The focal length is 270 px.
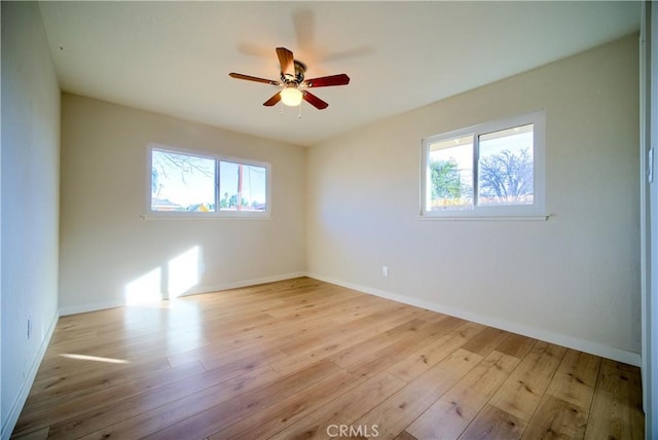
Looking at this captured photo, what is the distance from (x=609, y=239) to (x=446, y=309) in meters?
1.53

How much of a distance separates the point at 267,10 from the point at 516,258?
2902mm

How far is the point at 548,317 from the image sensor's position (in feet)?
7.64

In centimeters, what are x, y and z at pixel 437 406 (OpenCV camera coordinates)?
(61, 106, 150)

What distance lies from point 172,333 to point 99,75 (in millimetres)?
2562

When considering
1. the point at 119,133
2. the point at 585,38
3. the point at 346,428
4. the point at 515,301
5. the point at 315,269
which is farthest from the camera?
the point at 315,269

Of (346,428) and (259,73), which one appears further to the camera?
(259,73)

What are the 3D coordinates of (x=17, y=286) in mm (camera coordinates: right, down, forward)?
(-1733, 369, 1480)

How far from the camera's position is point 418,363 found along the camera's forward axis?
1.95 metres

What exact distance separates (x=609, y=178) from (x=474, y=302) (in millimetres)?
1537

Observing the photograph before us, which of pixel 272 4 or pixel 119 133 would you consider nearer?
pixel 272 4

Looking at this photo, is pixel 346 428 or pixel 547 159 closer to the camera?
pixel 346 428

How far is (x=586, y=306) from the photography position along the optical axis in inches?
84.7

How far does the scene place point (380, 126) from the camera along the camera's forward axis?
3738mm

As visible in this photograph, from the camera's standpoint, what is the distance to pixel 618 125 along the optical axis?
2.02m

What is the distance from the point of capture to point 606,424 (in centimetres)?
139

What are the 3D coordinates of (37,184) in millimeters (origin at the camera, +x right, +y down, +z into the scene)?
(-2088, -254, 1903)

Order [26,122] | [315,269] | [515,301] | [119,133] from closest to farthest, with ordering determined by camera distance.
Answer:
[26,122] < [515,301] < [119,133] < [315,269]

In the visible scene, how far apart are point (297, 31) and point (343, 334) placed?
2.52 meters

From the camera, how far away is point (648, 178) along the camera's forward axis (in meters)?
1.23

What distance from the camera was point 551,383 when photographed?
1723 mm

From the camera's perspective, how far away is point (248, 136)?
4.31 m

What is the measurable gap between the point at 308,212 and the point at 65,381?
3763mm
